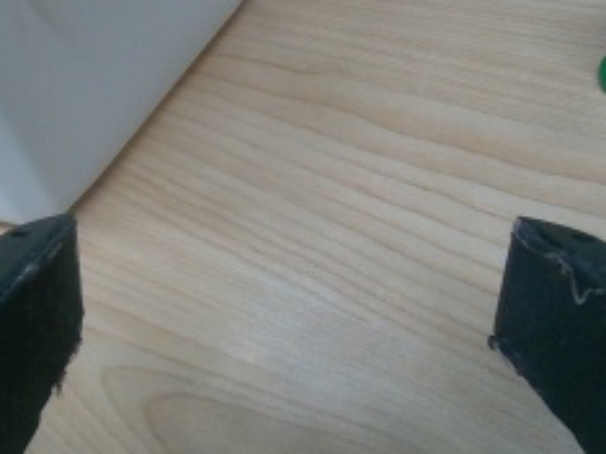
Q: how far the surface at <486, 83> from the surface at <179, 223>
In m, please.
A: 0.11 metres
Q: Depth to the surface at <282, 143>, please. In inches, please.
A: 7 inches
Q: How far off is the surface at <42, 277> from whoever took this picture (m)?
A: 0.08 metres
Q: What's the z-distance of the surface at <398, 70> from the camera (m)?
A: 0.20 metres
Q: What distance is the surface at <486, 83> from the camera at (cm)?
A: 20 centimetres
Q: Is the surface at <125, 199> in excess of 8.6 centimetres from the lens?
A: yes
